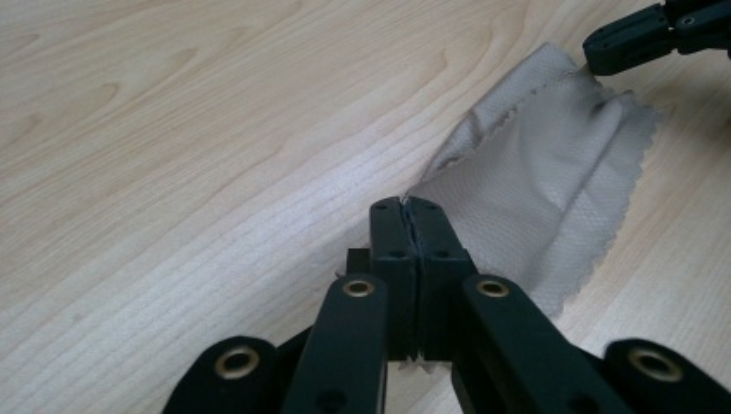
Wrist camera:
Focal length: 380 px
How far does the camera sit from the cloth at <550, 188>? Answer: 20.4 centimetres
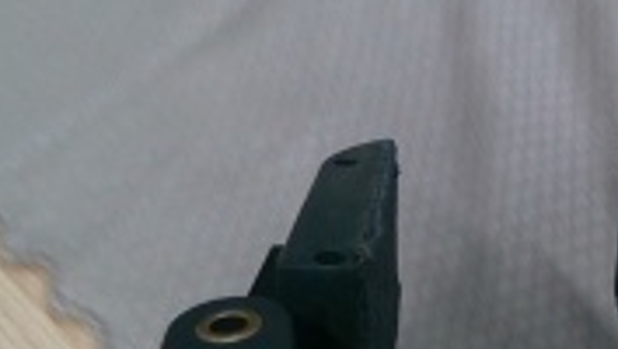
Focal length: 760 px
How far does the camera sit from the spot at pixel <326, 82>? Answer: 14.1 centimetres
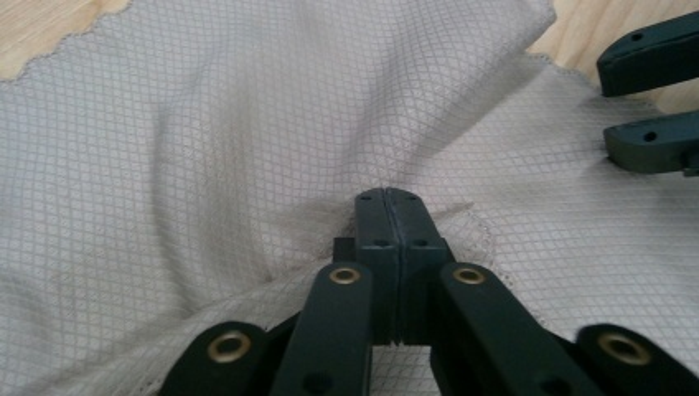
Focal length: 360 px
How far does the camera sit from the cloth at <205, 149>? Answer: 12.1 centimetres
